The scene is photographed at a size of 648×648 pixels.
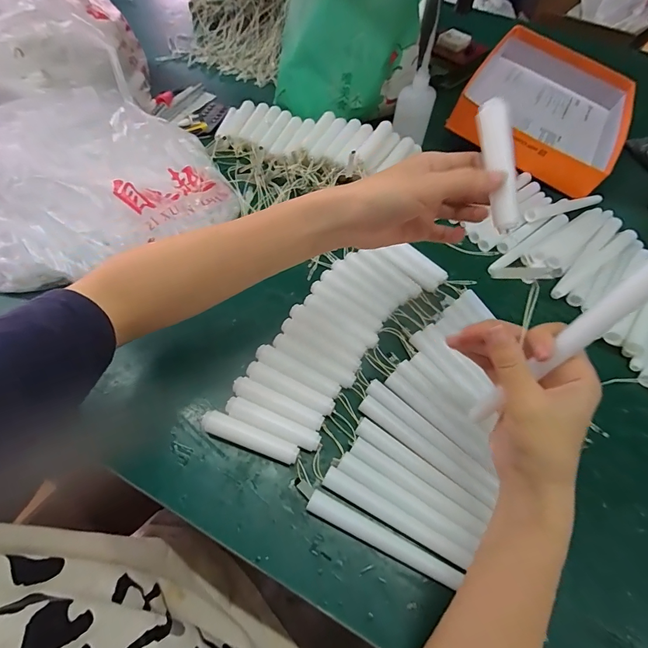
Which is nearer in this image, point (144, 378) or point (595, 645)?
point (595, 645)

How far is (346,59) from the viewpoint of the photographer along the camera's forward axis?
0.51 meters

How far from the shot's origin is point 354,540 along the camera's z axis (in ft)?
0.97

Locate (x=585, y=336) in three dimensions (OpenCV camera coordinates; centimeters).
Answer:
(15.8, 0.8, 22.7)

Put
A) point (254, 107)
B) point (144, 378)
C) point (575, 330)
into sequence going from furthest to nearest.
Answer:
point (254, 107) → point (144, 378) → point (575, 330)

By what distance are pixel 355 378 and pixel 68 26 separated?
0.48 m

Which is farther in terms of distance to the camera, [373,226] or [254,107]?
[254,107]

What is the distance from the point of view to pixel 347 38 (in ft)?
1.60

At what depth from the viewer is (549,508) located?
220mm

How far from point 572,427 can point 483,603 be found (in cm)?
12.2

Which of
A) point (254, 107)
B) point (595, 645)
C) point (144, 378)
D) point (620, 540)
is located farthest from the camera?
point (254, 107)

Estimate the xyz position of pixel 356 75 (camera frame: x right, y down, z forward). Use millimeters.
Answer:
(45, -345, 521)

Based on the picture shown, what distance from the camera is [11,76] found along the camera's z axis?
0.51 meters

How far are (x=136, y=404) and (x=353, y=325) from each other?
23.5cm

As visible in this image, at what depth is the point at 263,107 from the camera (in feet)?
1.93

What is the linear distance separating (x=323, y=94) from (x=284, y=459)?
0.52m

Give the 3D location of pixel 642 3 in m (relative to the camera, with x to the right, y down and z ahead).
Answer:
(1.270, -1.280, 1.499)

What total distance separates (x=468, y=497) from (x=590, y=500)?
0.11 m

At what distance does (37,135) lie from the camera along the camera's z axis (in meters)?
0.45

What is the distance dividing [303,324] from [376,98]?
0.39 meters

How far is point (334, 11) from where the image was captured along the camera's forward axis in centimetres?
47.2

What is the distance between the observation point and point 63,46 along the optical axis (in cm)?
50.9

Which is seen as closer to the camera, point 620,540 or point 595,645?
point 595,645
